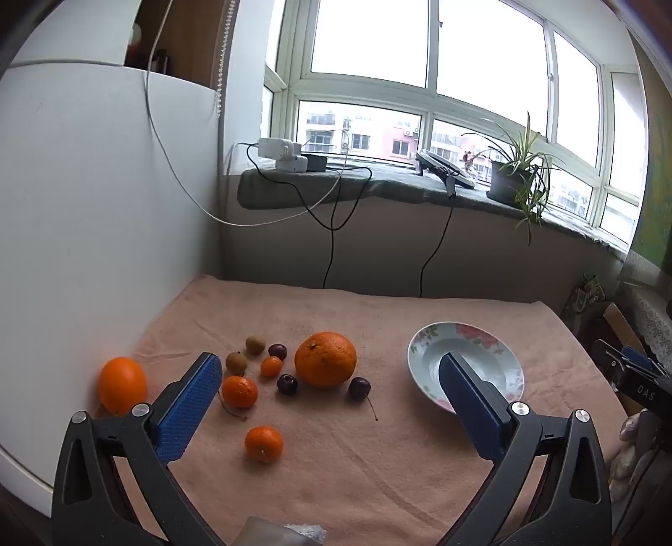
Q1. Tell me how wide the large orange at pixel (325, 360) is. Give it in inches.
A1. approximately 2.8 inches

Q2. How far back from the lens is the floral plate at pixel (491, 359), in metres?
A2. approximately 0.320 metres

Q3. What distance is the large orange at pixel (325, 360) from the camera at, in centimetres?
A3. approximately 27.3 centimetres

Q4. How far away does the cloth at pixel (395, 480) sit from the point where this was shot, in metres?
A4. approximately 0.187 metres

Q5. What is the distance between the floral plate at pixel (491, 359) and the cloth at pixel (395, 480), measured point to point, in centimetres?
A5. approximately 23.4 centimetres

